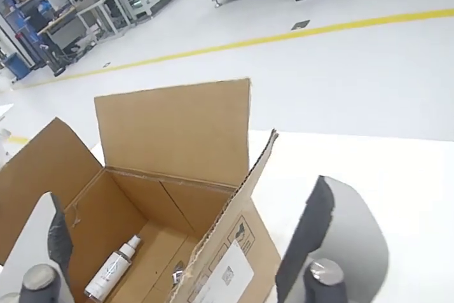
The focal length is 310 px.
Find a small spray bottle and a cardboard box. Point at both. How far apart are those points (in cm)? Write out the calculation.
Small spray bottle: at (116, 265), depth: about 54.0 cm
Cardboard box: at (176, 183), depth: about 41.8 cm
Gap in the image plane: about 17.7 cm
Depth gap = 54.0 - 41.8 = 12.2 cm
Total distance = sqrt(gap in the image plane^2 + depth gap^2) = sqrt(17.7^2 + 12.2^2) = 21.5 cm
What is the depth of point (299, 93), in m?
1.735
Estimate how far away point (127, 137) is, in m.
0.458
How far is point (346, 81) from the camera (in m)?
1.620
